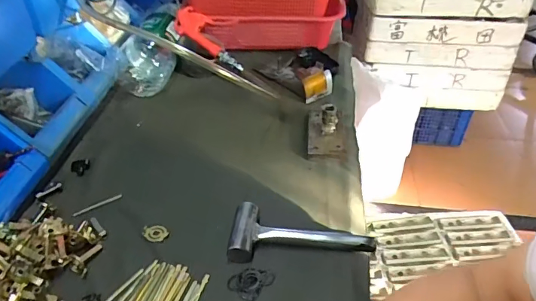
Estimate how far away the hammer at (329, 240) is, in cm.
53.3
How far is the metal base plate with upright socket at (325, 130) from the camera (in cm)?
69.9
